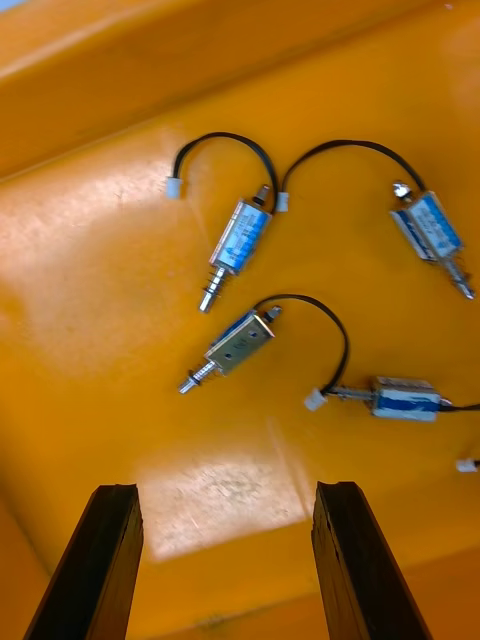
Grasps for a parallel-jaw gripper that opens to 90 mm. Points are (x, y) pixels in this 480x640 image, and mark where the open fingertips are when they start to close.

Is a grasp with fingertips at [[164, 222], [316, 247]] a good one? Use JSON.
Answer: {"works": true}

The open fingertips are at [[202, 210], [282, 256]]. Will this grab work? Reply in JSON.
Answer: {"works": true}

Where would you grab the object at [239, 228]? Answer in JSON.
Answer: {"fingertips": [[192, 240], [264, 279]]}

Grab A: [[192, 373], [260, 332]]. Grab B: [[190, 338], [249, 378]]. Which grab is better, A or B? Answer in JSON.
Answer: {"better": "B", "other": "too_narrow"}

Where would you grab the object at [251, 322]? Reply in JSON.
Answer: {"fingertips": [[193, 327], [245, 381]]}

